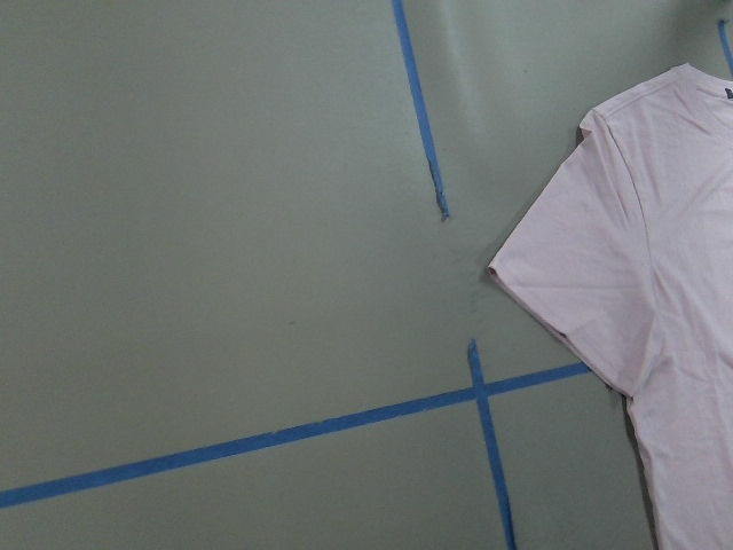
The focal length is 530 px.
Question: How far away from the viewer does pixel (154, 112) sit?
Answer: 41.5 cm

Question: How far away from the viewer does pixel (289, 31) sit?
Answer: 46.2 cm

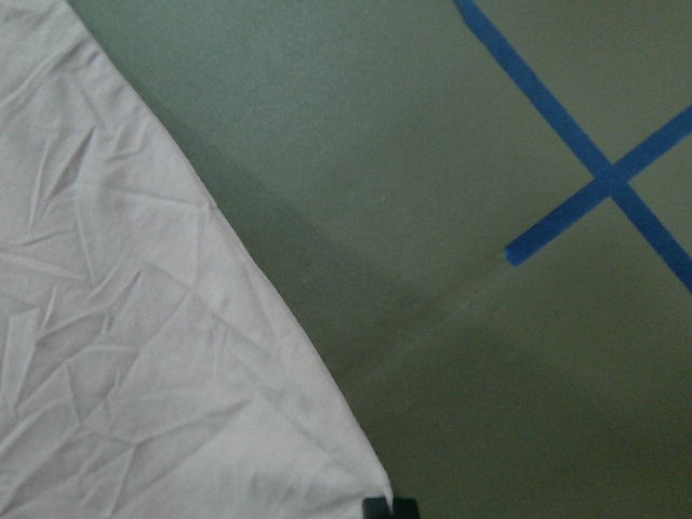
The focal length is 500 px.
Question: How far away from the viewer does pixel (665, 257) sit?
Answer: 22.2 cm

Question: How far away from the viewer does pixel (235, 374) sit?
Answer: 21.6 cm

